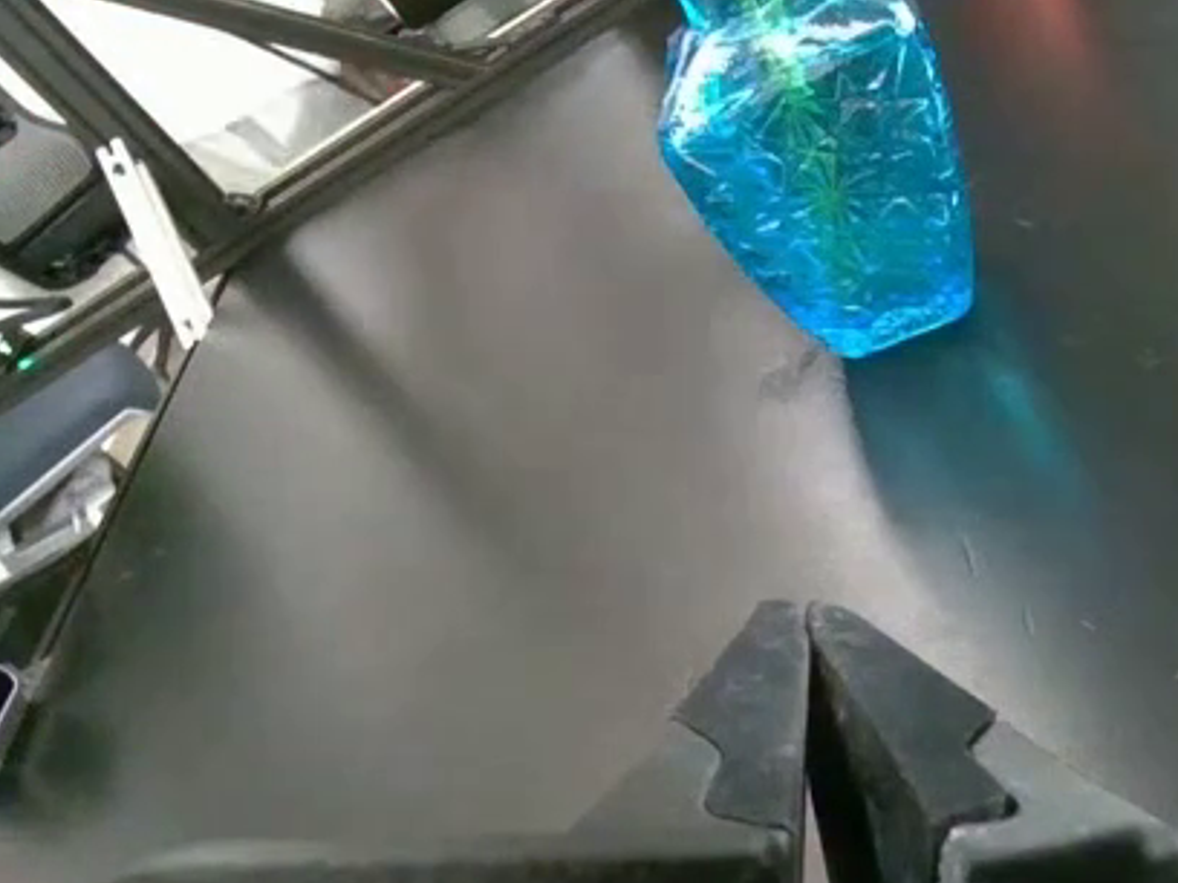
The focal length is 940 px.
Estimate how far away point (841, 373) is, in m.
0.286
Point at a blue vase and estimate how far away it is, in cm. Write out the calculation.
Pixel: (832, 171)
Opposite edges: (666, 163), (957, 149)
Apparent size = √((957 − 666)² + (163 − 149)²) = 291 px
True size ≈ 7.1 cm
Depth = focal length × true size ÷ apparent size = 940 × 7.1 ÷ 291 = 22.9 cm
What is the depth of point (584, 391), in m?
0.348
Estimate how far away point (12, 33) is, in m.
0.578
